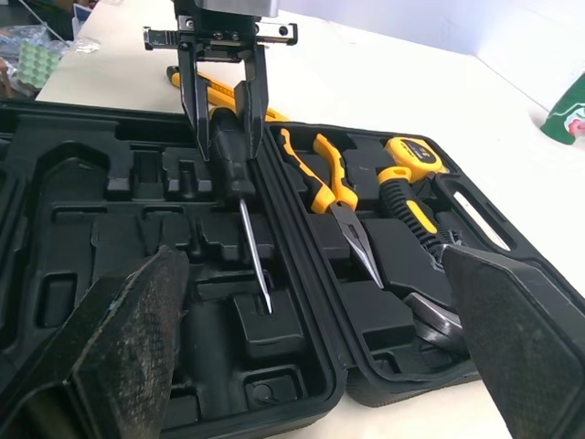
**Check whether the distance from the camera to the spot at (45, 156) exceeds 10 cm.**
yep

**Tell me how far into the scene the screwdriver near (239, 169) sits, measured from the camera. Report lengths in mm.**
238 mm from the camera.

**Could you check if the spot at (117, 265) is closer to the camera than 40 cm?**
yep

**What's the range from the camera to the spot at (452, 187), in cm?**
30.6 cm or so.

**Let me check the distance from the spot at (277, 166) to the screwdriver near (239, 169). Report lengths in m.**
Best guess: 0.032 m.

